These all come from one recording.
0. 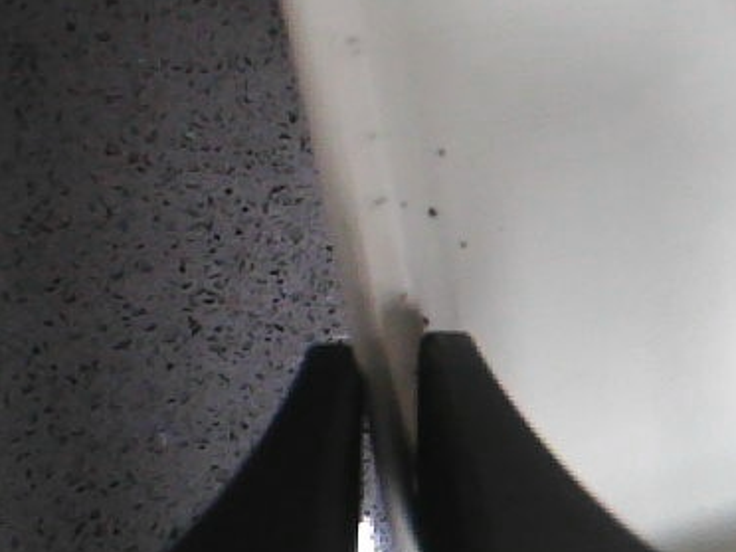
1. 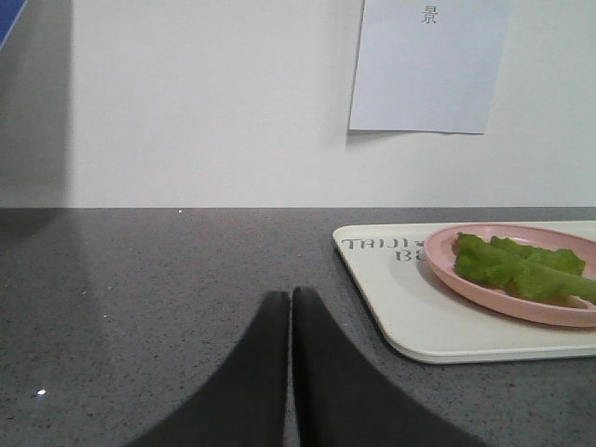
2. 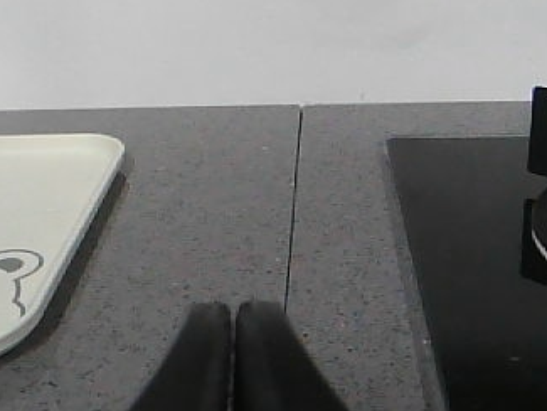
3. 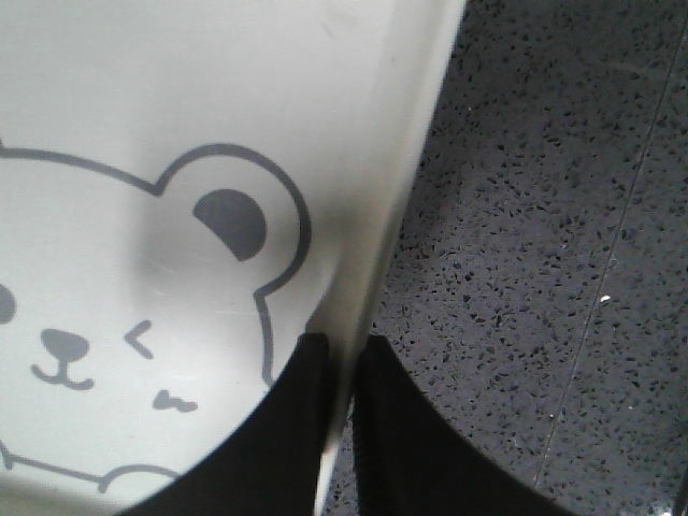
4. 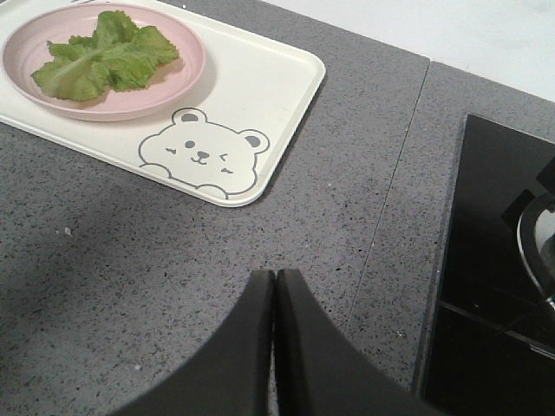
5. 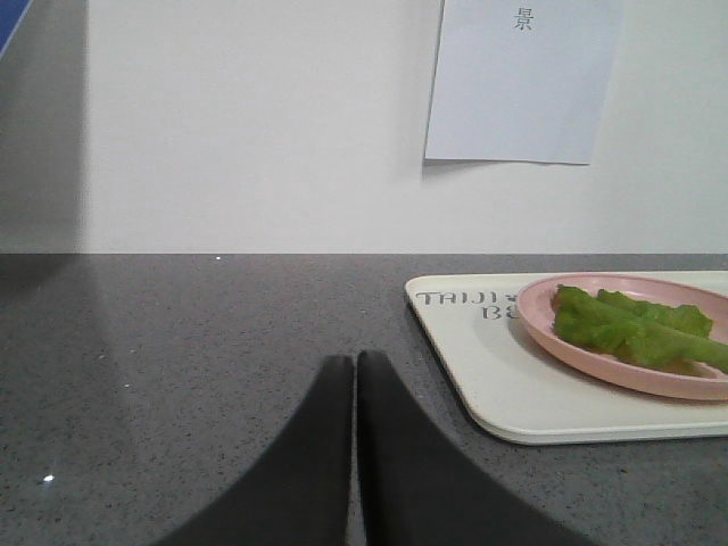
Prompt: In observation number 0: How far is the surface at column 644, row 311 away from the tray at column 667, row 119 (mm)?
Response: 26

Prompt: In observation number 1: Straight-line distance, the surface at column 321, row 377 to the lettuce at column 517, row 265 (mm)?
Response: 402

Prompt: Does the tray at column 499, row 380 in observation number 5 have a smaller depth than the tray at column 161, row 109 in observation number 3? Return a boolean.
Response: False

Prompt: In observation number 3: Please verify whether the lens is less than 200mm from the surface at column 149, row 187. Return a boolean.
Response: True

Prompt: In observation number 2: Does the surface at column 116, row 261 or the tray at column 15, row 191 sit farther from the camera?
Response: tray at column 15, row 191

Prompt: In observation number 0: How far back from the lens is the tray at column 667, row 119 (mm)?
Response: 128

